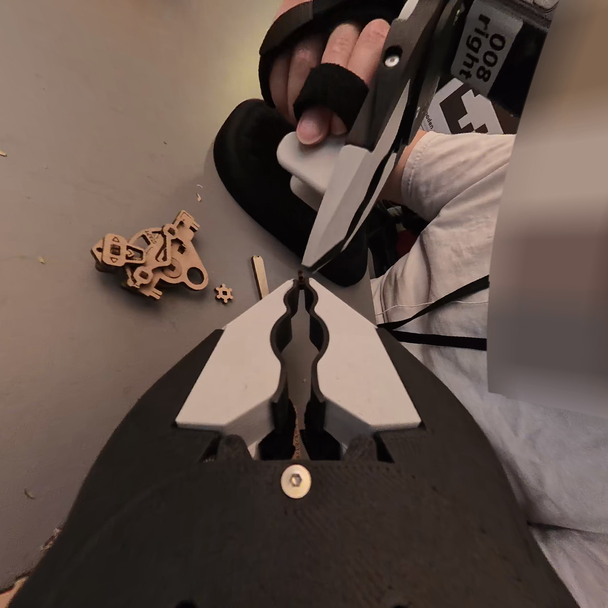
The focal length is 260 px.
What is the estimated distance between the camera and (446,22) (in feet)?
0.399

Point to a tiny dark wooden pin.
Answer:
[300,273]

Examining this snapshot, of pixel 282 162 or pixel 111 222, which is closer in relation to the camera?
pixel 111 222

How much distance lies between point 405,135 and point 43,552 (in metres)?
0.260

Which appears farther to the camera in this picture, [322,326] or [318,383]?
[322,326]

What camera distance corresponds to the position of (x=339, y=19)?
0.447 feet

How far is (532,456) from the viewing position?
0.734 feet

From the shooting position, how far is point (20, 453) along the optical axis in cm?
8.7

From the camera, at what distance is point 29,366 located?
9.4 centimetres

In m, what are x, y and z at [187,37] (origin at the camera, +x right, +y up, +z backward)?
(-0.092, 0.210, -0.201)

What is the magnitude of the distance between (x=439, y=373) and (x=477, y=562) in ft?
0.920

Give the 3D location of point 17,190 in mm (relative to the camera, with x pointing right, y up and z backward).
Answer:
(-118, 47, -105)

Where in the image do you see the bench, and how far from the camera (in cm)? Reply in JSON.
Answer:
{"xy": [98, 98], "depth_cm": 13.9}

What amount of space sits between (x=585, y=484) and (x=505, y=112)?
0.616 meters

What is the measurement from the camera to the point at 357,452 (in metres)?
0.058

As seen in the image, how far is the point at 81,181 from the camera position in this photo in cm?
12.2

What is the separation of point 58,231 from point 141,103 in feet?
0.336

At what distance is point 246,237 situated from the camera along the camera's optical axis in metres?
0.188

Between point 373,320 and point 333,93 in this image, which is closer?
point 333,93
